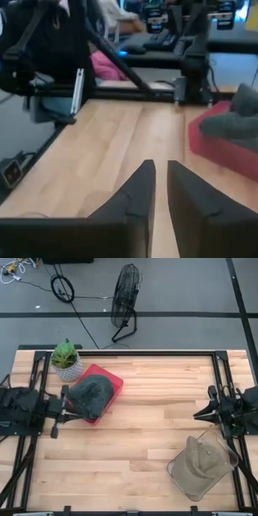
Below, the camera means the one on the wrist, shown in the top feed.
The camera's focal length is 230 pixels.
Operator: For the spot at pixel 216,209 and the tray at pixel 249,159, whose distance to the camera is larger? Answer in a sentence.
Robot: Of the spot at pixel 216,209 and the tray at pixel 249,159, the camera is farther from the tray at pixel 249,159.
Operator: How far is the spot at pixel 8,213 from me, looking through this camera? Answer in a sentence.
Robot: From the lens, the spot at pixel 8,213 is about 41.6 centimeters away.
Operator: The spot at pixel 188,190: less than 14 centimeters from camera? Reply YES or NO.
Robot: YES
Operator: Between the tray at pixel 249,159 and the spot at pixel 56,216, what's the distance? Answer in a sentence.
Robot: The segment joining the tray at pixel 249,159 and the spot at pixel 56,216 has a length of 37.4 centimeters.
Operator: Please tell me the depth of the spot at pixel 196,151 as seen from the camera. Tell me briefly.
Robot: The depth of the spot at pixel 196,151 is 53.5 centimeters.
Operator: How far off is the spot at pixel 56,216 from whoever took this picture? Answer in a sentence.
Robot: From the lens, the spot at pixel 56,216 is about 40.7 centimeters away.
